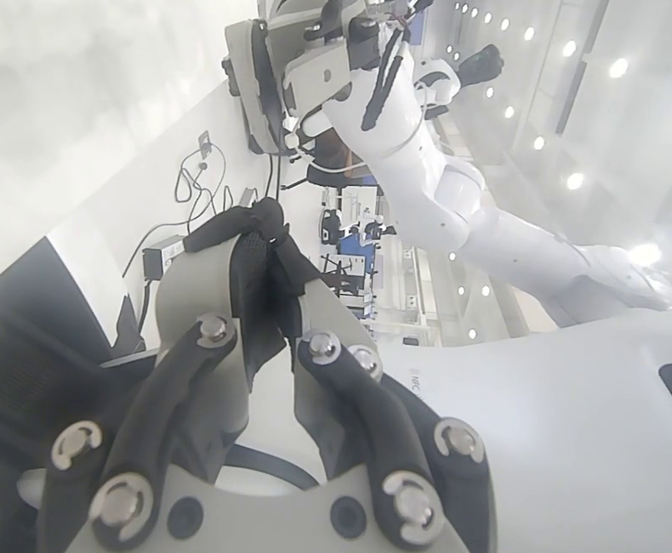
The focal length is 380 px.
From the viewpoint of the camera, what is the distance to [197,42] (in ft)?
1.270

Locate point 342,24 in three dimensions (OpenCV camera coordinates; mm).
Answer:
(1, -129, 185)

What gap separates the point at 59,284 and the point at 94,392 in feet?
0.698

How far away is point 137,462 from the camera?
0.062 meters

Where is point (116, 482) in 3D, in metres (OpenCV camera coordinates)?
(-0.035, 0.032, 0.058)

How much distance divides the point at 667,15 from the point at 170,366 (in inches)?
233.80

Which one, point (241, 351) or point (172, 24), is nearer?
point (241, 351)

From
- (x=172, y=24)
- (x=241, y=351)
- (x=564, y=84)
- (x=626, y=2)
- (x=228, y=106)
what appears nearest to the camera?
(x=241, y=351)

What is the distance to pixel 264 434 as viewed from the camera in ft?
1.277

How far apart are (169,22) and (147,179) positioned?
3.878 ft

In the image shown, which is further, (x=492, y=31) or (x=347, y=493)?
(x=492, y=31)

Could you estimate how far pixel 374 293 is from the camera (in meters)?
5.768

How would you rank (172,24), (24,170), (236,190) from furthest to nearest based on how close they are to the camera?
(236,190) > (172,24) > (24,170)

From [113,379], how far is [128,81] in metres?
0.596

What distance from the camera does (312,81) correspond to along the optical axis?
6.52 inches

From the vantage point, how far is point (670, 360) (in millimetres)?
410

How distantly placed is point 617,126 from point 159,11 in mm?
5817

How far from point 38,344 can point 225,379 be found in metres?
0.650

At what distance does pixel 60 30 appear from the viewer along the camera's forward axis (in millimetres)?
206

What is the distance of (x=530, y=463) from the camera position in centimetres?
38.3

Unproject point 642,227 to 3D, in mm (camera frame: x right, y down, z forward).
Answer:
(3292, -596, 4781)

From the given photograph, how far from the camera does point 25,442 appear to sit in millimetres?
520
